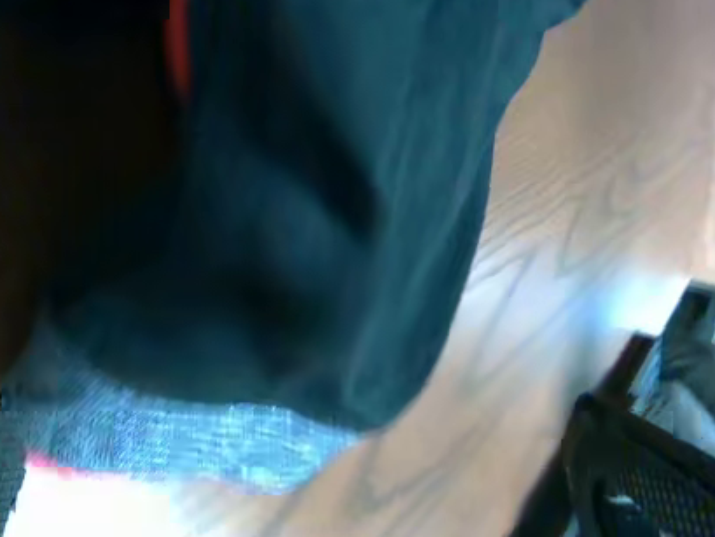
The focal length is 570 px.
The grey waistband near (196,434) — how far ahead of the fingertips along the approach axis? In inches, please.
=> Roughly 0.6 inches.
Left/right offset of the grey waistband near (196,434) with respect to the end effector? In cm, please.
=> 1.8 centimeters left.
